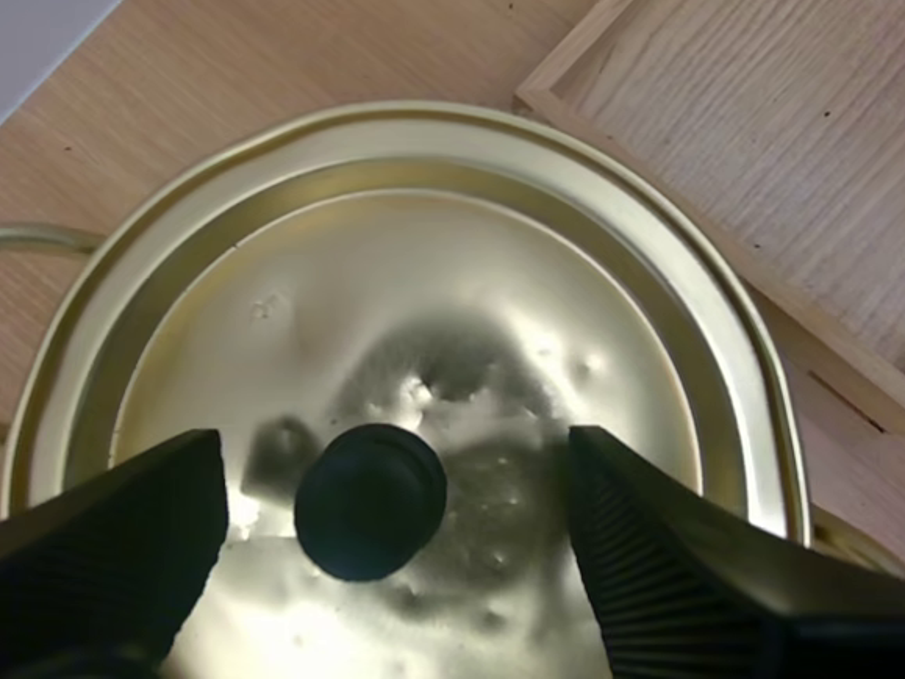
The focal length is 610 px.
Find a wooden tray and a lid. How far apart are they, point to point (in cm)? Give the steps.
Wooden tray: pixel (760, 69), depth ≈ 20.3 cm
Lid: pixel (444, 273), depth ≈ 13.6 cm
Gap across the image ≈ 12.7 cm
Depth gap = 20.3 - 13.6 = 6.7 cm
Straight-line distance = √(gap across the image² + depth gap²) = √(12.7² + 6.7²) = 14.4 cm
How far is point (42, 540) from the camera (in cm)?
6.9
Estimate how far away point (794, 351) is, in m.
0.19
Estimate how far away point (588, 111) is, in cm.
20.4
